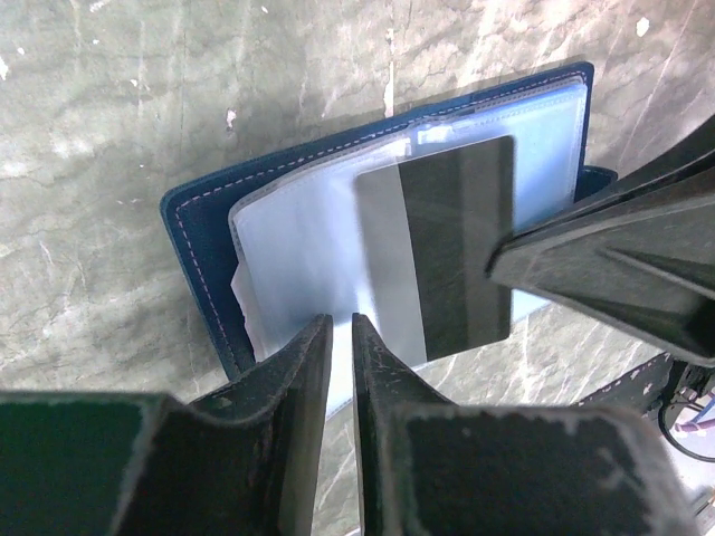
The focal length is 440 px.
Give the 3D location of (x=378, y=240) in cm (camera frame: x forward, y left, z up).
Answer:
(14.1, -0.7, 1.0)

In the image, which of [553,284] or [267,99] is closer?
[267,99]

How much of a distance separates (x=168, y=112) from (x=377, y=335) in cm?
7.7

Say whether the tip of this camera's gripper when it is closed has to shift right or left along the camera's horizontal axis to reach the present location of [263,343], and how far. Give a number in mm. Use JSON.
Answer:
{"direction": "left", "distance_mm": 30}

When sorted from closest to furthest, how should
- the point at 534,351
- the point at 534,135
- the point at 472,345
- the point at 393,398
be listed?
the point at 393,398 < the point at 534,135 < the point at 472,345 < the point at 534,351

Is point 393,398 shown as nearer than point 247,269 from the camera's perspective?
Yes

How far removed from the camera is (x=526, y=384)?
250mm

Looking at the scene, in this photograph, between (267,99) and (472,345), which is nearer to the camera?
(267,99)

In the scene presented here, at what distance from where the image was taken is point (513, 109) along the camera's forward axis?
0.143m

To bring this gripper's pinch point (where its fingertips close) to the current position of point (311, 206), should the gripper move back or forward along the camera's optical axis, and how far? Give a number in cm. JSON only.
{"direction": "back", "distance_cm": 2.4}

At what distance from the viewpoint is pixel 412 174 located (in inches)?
5.32

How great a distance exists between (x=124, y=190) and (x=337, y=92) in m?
0.062

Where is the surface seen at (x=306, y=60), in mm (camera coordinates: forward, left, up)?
(115, 13, 55)

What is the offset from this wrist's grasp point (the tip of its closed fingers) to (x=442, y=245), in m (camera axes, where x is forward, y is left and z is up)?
(0.002, -0.029, 0.028)

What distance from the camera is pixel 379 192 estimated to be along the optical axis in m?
0.133

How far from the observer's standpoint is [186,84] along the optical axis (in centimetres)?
10.4

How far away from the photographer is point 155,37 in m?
0.097

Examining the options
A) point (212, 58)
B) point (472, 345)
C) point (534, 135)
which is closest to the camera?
point (212, 58)

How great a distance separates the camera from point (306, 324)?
140 mm

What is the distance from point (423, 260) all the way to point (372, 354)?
58 millimetres

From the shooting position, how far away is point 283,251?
5.00 inches

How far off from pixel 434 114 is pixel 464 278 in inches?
2.33

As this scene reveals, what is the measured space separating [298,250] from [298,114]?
3.8 cm

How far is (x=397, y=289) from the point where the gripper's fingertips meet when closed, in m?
0.018

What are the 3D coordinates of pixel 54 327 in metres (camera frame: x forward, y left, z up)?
(0.113, 0.079, -0.015)

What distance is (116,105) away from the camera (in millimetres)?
99

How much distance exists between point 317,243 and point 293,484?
0.069 metres
